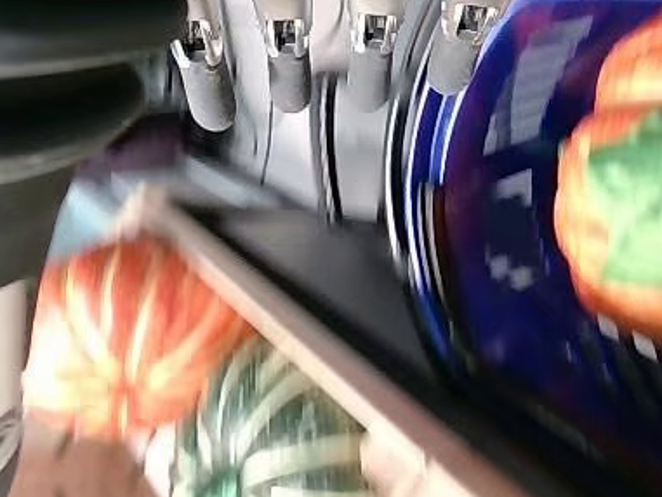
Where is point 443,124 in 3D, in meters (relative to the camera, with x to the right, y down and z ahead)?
(0.080, -0.088, 0.387)

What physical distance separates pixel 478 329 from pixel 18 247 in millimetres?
429

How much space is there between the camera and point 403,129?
401 mm

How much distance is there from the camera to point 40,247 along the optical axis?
2.51 inches

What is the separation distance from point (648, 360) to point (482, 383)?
131mm

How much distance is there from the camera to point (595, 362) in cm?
44.8

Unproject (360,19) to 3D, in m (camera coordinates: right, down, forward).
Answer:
(0.008, -0.063, 0.150)

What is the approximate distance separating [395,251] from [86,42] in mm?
391

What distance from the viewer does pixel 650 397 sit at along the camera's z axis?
416 millimetres

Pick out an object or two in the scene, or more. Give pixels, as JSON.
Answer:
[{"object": "orange pumpkin", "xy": [124, 332]}, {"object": "blue wall", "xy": [532, 192]}, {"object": "green striped squash", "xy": [264, 487]}]

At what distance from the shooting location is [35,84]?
50 mm

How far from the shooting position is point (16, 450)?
8.0 cm

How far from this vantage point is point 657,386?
418 mm

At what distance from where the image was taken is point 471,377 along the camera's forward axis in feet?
1.40

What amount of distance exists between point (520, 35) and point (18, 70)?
13.50 inches
